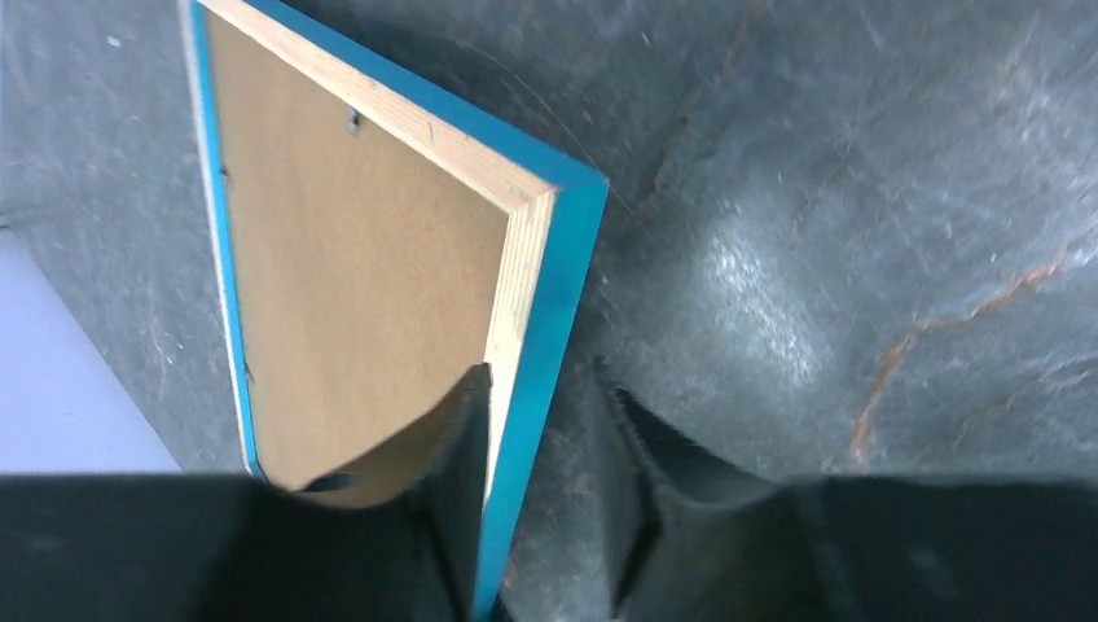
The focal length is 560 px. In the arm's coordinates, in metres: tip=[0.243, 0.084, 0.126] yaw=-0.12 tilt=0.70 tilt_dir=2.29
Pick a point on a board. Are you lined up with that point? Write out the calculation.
Board: pixel (405, 219)
Where the gripper would land, going straight down: (691, 251)
Error right in the picture ≈ -0.100 m
Error up in the picture ≈ 0.015 m
Picture right, in the arm's axes = (cos(yaw), sin(yaw)) = (cos(-0.12), sin(-0.12)) = (0.993, -0.120)
Picture up, in the arm's axes = (-sin(yaw), cos(yaw)) = (0.120, 0.993)
Move = error right × picture right + error up × picture up = -0.100 × (0.993, -0.120) + 0.015 × (0.120, 0.993) = (-0.098, 0.027) m
Target = tip + move = (0.243, 0.084) + (-0.098, 0.027) = (0.145, 0.111) m
Length of the move = √((-0.098)² + 0.027²) = 0.102 m
Lined up (within 0.02 m)? 0.102 ≥ 0.02, so no
